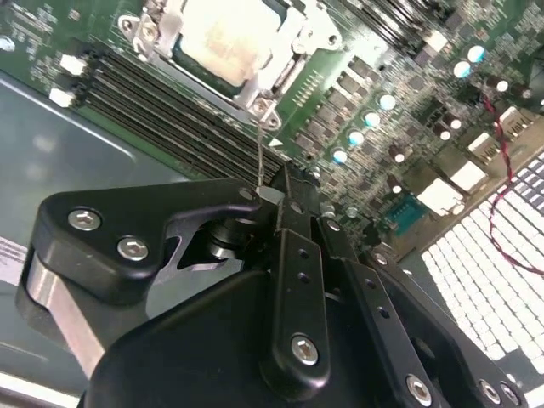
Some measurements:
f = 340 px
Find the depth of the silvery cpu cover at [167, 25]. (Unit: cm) About 17.1 centimeters.
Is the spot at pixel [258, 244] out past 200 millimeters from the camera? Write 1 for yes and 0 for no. 0
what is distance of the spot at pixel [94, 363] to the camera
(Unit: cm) Depth: 6.1 centimeters.
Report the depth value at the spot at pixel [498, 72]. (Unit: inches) 7.3 inches, roughly.
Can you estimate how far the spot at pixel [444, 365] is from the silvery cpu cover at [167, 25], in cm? Looks like 18.5 centimeters.
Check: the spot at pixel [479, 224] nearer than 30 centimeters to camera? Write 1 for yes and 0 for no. 1
